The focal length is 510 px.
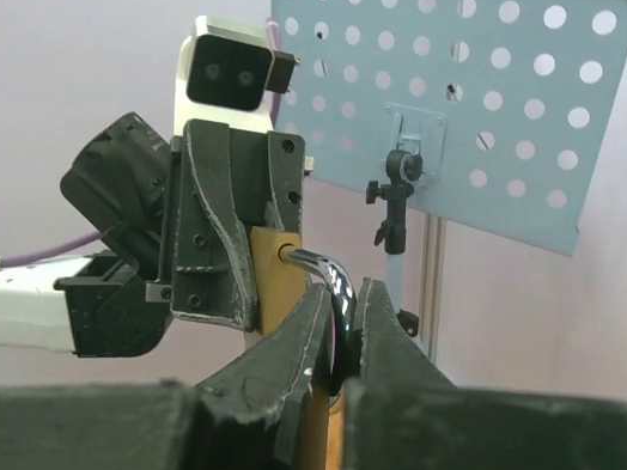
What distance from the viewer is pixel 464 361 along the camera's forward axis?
959 mm

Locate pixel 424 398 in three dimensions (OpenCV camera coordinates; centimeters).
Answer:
(0.7, 1.1, 3.3)

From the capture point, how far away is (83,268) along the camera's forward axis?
37.9 cm

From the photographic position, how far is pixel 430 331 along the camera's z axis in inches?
40.99

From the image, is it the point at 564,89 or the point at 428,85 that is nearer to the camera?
the point at 564,89

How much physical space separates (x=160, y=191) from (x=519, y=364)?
0.70 meters

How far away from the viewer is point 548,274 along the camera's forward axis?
735 mm

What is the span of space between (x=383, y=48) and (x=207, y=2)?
11.55 inches

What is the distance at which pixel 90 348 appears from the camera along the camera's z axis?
36.4 cm

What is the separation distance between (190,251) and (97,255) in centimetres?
15.8

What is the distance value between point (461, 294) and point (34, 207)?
2.304ft

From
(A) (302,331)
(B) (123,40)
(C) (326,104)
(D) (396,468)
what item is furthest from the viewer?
(B) (123,40)

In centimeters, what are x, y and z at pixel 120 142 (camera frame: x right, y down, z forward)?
(-11.8, -5.7, 32.5)

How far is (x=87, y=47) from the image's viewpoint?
26.55 inches

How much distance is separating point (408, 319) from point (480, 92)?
0.897 feet

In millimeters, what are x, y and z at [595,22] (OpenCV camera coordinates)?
(251, -190, 433)

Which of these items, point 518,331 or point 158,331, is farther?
point 518,331

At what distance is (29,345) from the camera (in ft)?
1.22

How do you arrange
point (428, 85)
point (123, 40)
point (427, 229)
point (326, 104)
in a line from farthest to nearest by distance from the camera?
1. point (427, 229)
2. point (123, 40)
3. point (326, 104)
4. point (428, 85)

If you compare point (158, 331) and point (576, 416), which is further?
point (158, 331)

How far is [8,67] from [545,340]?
81.7 cm

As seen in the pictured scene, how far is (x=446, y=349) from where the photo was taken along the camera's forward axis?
3.301 ft

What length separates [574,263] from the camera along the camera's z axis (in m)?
0.69
